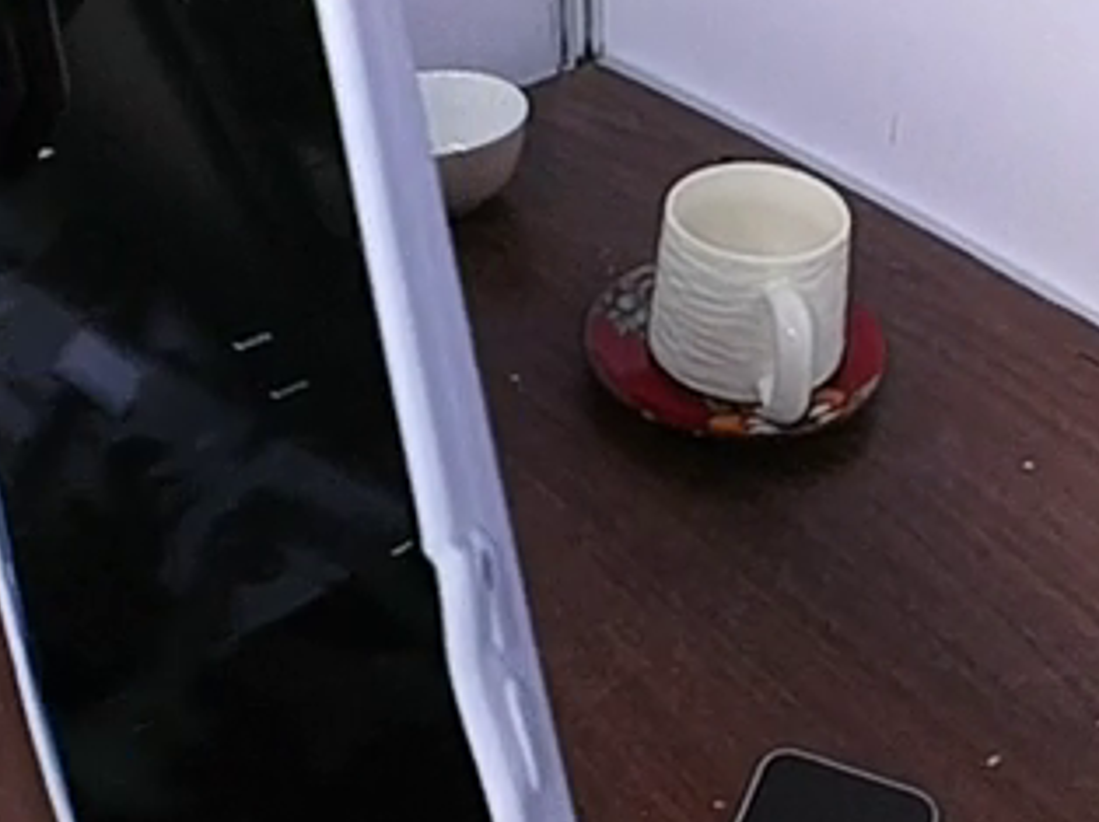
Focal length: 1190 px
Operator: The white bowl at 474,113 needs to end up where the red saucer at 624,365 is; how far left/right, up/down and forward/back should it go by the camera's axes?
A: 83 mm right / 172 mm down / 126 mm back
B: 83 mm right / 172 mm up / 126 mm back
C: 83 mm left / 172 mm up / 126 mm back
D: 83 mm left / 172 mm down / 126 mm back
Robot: A: 83 mm right / 172 mm down / 126 mm back
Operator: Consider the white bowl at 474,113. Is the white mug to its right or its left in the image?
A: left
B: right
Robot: B: right
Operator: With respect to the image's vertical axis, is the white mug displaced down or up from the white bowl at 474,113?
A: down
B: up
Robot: A: down
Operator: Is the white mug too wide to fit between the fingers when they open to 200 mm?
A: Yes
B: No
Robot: B: No
